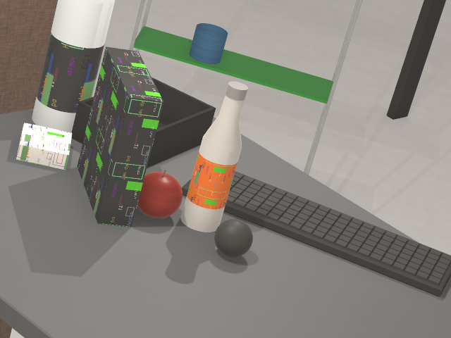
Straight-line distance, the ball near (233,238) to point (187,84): 10 ft.
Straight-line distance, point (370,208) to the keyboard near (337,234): 8 ft.
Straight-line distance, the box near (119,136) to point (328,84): 6 ft.
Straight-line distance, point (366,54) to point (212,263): 13 ft.
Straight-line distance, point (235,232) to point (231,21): 13 ft.
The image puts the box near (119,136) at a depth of 7 ft.
